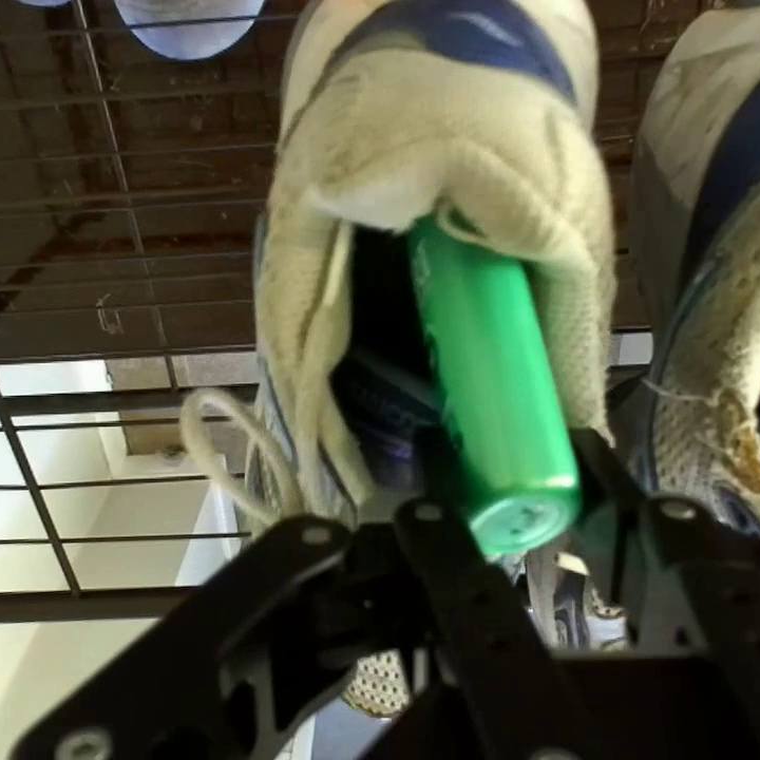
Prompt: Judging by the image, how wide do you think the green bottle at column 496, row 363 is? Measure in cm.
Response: About 2 cm, judging by the image.

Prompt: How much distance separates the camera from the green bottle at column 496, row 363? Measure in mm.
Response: That's 152 mm.

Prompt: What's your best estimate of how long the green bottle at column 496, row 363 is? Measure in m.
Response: About 0.06 m, I think.

